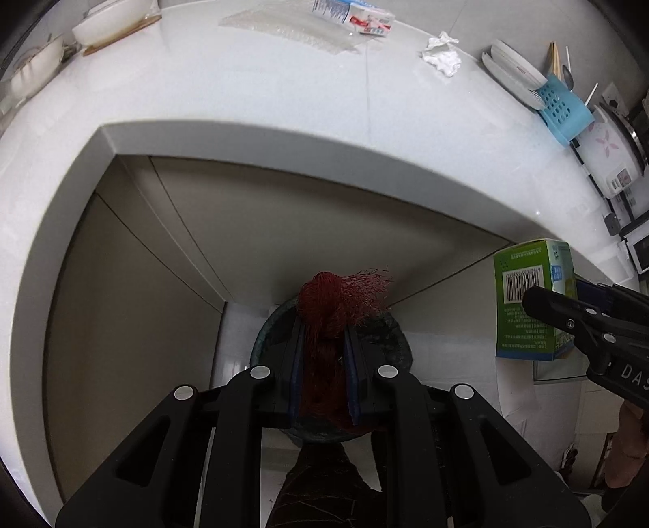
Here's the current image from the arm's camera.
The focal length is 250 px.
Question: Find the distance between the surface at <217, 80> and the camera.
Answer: I'd estimate 13.8 centimeters.

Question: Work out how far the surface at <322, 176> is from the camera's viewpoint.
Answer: That's 16.2 centimeters.

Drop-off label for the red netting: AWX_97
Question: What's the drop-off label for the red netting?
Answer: AWX_97

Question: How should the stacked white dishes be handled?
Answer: Gently, keeping them level

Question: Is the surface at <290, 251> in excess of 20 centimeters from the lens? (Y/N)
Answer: Y

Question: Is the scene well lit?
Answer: Yes, the counter is bright, though the area beneath it is somewhat darker.

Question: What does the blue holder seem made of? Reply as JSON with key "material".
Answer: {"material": "plastic"}

